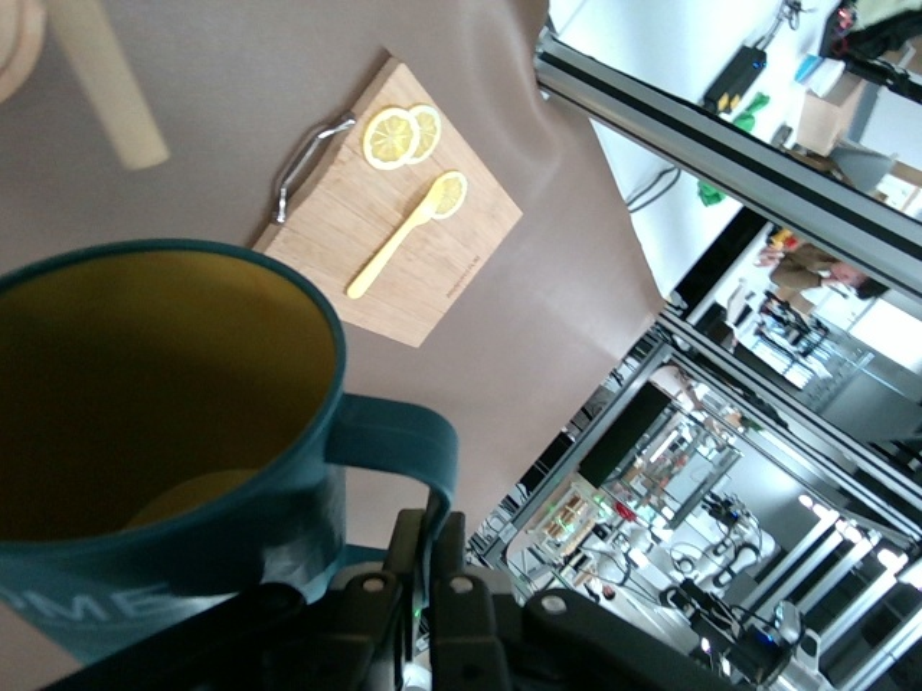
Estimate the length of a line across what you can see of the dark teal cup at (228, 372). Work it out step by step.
Real span ≈ 8.0 cm
Edge pixels: (228, 246), (228, 595)
Span in pixels = 595 − 246 = 349 px
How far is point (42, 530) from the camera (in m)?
0.139
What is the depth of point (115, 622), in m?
0.104
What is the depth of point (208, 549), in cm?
9.9
